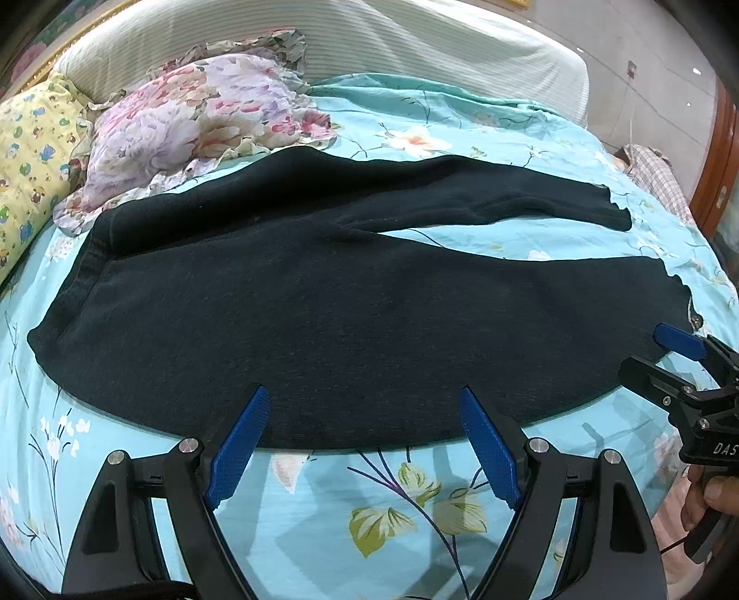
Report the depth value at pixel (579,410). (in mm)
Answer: Approx. 137 millimeters.
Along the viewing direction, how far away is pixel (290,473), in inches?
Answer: Approx. 4.7 inches.
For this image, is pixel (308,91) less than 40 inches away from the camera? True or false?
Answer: True.
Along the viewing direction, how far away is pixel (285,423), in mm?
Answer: Approx. 133 millimeters.
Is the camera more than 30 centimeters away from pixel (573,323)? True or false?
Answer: False.
